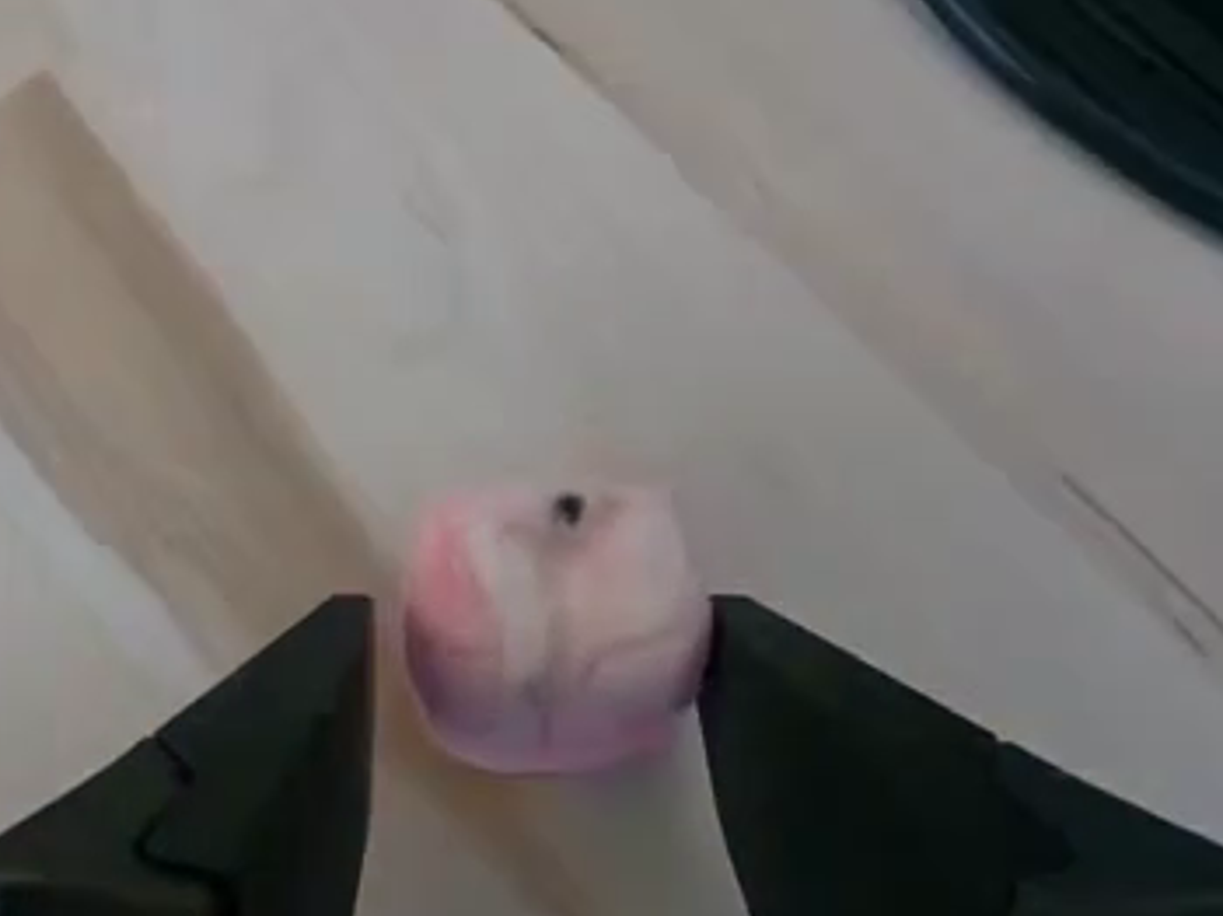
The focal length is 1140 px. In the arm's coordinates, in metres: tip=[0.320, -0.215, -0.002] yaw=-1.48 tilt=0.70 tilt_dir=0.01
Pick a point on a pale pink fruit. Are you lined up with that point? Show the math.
Pale pink fruit: at (553, 599)
Going straight down, the gripper lands at: (560, 655)
Error right in the picture ≈ -0.002 m
Error up in the picture ≈ 0.004 m
Picture right, in the arm's axes = (cos(yaw), sin(yaw)) = (cos(-1.48), sin(-1.48)) = (0.091, -0.996)
Picture up, in the arm's axes = (-sin(yaw), cos(yaw)) = (0.996, 0.091)
Move = error right × picture right + error up × picture up = -0.002 × (0.091, -0.996) + 0.004 × (0.996, 0.091) = (0.004, 0.002) m
Goal = tip + move = (0.320, -0.215) + (0.004, 0.002) = (0.324, -0.213) m
Length of the move = √(0.004² + 0.002²) = 0.004 m
Lined up (within 0.02 m)? 0.004 < 0.02, so yes
